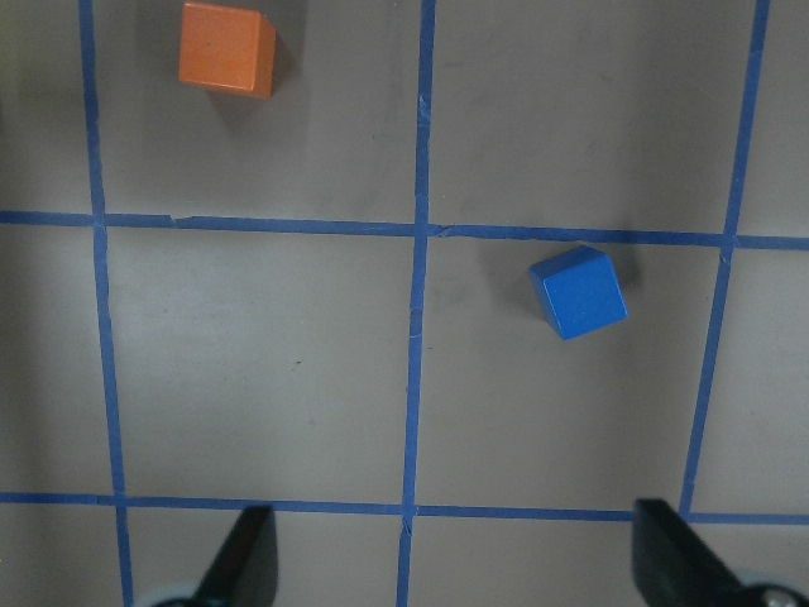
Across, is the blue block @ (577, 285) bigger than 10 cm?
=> No
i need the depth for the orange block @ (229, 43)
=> 37.3 cm
